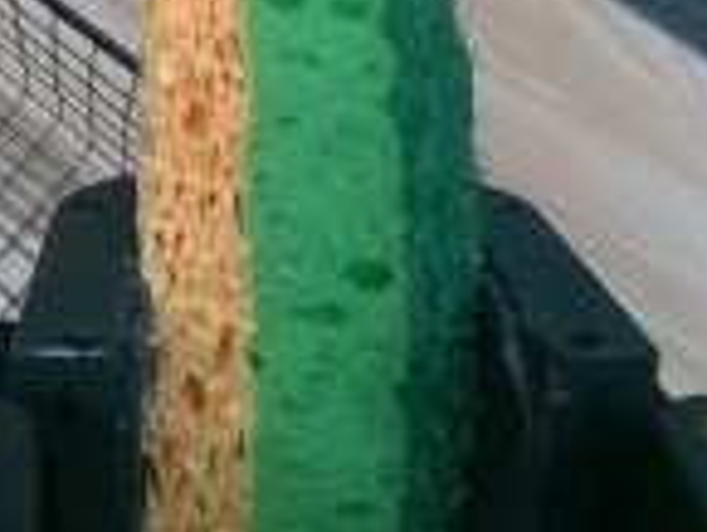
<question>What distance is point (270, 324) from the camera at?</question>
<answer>8.1 cm</answer>
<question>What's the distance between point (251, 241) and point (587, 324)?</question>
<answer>2.6 cm</answer>
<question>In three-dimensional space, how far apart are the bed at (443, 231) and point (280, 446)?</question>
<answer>The camera can't see the bed from here.</answer>
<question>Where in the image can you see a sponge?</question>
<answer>(314, 319)</answer>
